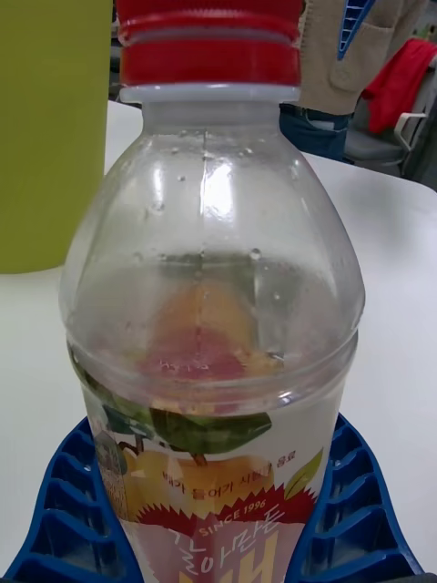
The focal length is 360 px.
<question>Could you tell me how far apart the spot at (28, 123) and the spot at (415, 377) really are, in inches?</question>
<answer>14.3 in</answer>
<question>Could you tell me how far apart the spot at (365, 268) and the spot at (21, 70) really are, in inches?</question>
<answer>15.0 in</answer>
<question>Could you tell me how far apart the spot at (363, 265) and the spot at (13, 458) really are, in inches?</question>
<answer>15.6 in</answer>
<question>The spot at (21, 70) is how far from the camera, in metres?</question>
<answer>0.222 m</answer>
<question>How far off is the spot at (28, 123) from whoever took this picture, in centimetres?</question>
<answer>24.6 cm</answer>
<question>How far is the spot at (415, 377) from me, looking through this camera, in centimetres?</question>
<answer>30.8 cm</answer>
